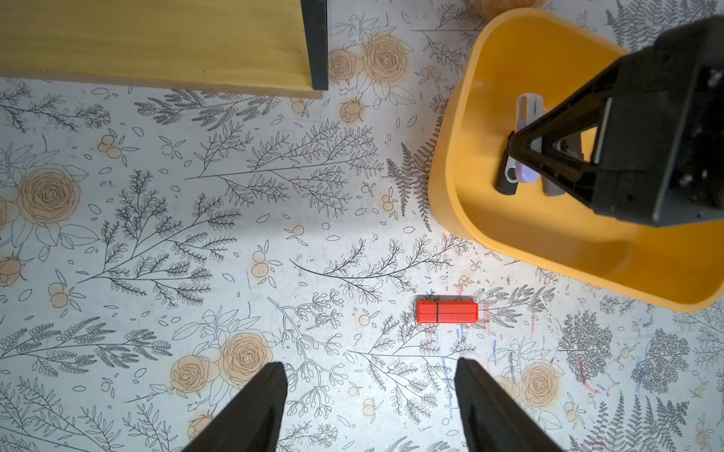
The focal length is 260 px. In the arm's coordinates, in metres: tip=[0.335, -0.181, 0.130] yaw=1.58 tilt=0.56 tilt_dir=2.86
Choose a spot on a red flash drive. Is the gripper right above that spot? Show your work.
Red flash drive: at (433, 311)
Going straight down, the gripper lands at: (341, 301)
Error right in the image: about 0.077 m
Error up in the image: about -0.009 m
Image right, in the arm's axes = (cos(yaw), sin(yaw)) = (cos(1.58), sin(1.58)) = (-0.009, 1.000)
Image up, in the arm's axes = (-sin(yaw), cos(yaw)) = (-1.000, -0.009)
Move = error right * image right + error up * image up = 0.077 * (-0.009, 1.000) + (-0.009) * (-1.000, -0.009) = (0.008, 0.077) m
New position = tip + move = (0.335, -0.181) + (0.008, 0.077) = (0.343, -0.104) m
Length of the move = sqrt(0.008^2 + 0.077^2) = 0.077 m
Lined up (within 0.02 m)? 0.077 >= 0.02, so no
